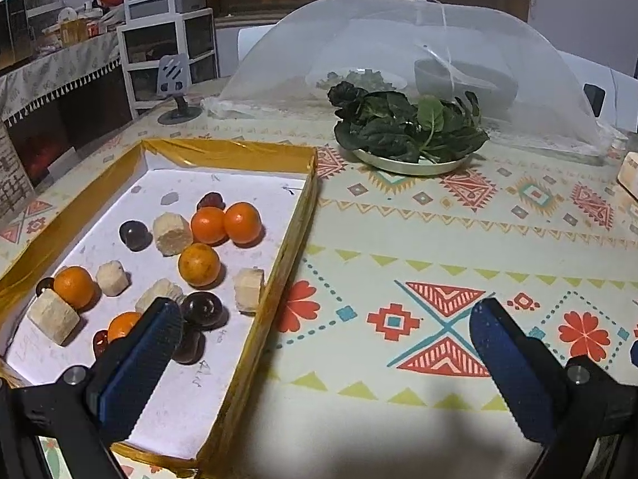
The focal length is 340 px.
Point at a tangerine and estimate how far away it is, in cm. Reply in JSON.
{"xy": [241, 218], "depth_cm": 27.6}
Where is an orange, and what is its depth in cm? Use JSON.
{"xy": [198, 261], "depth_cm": 23.6}
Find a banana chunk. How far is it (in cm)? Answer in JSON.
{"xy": [49, 311], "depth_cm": 17.8}
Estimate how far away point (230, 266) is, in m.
0.269
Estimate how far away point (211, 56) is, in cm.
149.5
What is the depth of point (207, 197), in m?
0.318
